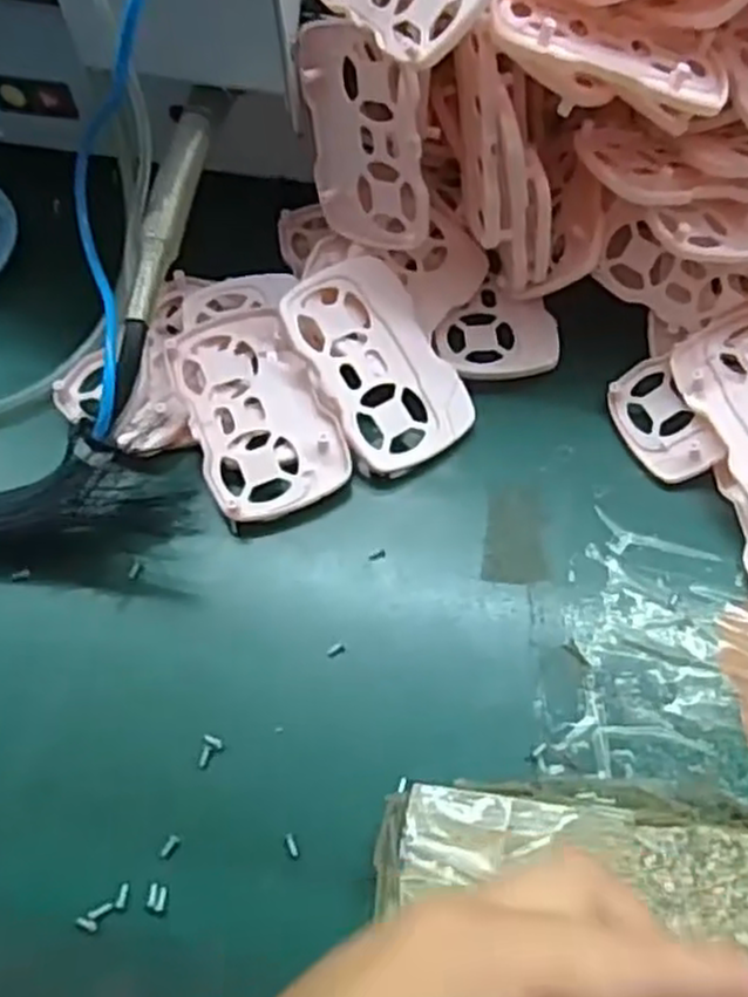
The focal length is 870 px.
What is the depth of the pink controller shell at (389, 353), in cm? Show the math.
Edge pixels: (323, 267), (431, 459)
Real size ≈ 9.1 cm
Size in pixels = √((431 - 323)² + (459 - 267)²) = 220 px
Depth = focal length × real size / size in pixels = 870 × 9.1 / 220 = 36.0 cm
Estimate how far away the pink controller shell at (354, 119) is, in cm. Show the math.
Edge pixels: (360, 29), (365, 246)
Real size ≈ 8.7 cm
Size in pixels = √((365 - 360)² + (246 - 29)²) = 217 px
Depth = focal length × real size / size in pixels = 870 × 8.7 / 217 = 34.9 cm
